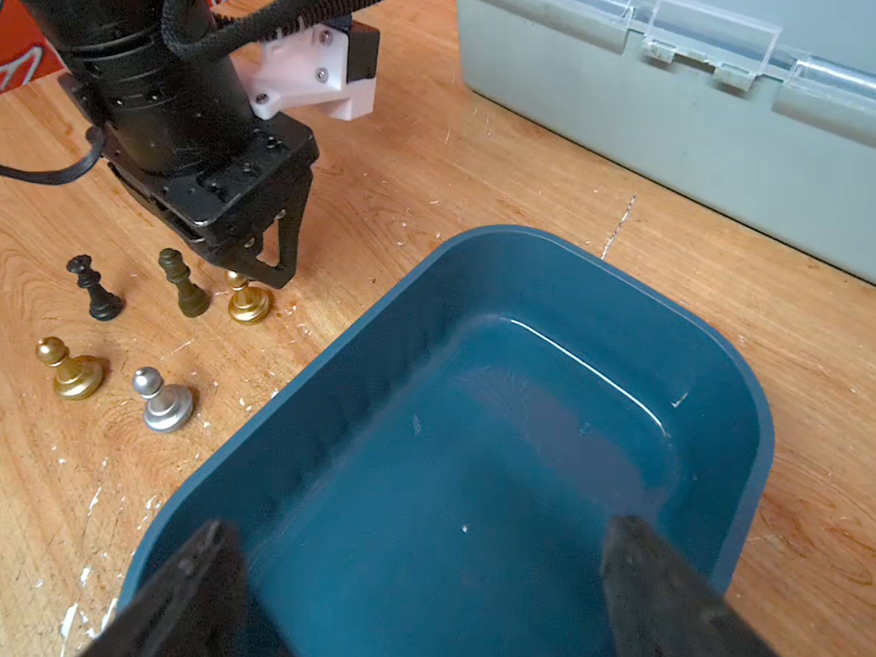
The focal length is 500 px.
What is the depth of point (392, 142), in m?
0.434
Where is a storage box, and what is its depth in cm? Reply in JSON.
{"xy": [832, 25], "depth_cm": 26.7}
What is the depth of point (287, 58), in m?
0.238
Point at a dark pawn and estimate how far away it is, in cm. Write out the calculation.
Position in the image: (105, 305)
Edges: (71, 260), (114, 317)
Span in pixels = √((114 - 71)² + (317 - 260)²) = 71 px
Real span ≈ 4.3 cm
Distance = focal length × real span / span in pixels = 500 × 4.3 / 71 = 30.3 cm
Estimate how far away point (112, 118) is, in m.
0.189
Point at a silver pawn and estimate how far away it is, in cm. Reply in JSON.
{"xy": [168, 397], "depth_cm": 27.0}
